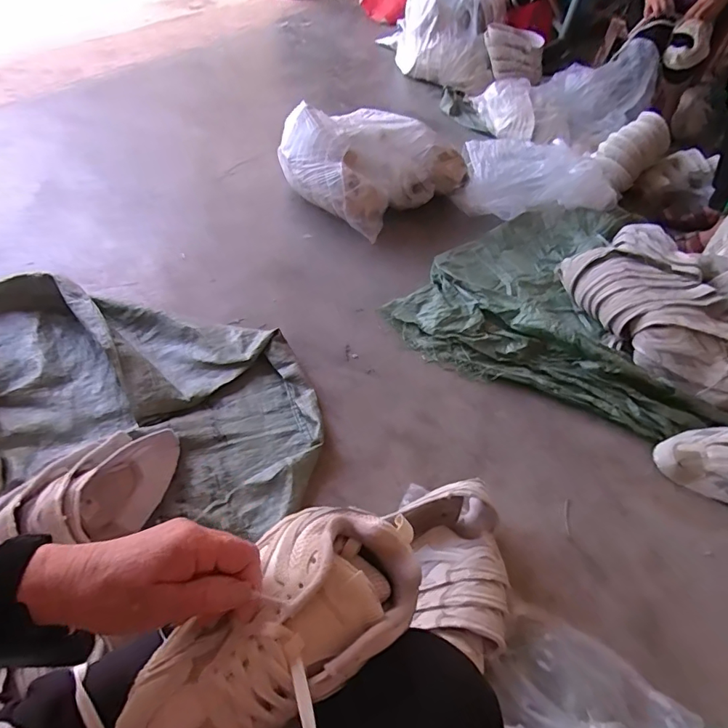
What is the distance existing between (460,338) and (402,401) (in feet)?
0.743

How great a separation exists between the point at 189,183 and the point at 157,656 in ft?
4.572

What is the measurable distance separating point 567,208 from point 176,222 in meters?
1.185

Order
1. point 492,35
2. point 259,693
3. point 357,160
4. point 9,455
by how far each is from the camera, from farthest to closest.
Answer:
point 492,35 > point 357,160 > point 9,455 > point 259,693

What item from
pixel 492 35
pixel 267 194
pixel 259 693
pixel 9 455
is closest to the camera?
pixel 259 693

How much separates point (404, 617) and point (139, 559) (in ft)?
0.638

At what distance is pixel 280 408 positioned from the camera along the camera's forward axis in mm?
958

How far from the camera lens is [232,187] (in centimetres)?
148.1

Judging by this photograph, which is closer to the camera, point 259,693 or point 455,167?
point 259,693

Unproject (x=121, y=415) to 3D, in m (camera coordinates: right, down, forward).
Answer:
(-0.459, 0.097, 0.903)

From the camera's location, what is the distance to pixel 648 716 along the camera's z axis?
26.41 inches

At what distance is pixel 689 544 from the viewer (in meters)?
0.873

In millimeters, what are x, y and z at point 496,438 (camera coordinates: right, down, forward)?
(268, 151, 964)

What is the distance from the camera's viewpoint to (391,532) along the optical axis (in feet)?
1.210

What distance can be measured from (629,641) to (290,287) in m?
0.994

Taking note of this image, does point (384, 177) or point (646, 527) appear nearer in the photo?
point (646, 527)

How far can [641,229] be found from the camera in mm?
1301

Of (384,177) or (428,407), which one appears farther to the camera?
(384,177)

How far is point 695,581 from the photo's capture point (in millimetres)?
835

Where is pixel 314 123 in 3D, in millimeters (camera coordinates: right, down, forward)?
(-139, -675, 1335)

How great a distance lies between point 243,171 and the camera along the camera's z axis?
1.556 metres

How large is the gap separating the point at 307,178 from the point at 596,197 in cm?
87.5

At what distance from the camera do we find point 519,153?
1.525 meters
